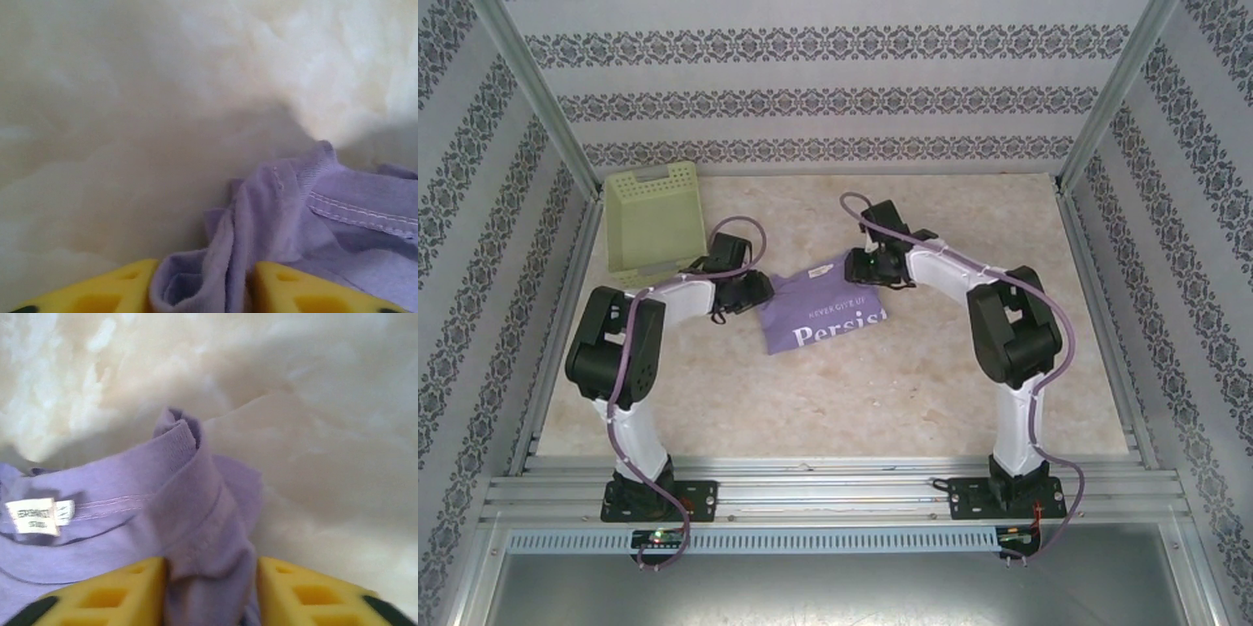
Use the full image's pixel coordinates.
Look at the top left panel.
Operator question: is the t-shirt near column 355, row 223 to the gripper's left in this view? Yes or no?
no
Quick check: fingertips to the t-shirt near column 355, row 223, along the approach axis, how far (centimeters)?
2.5 cm
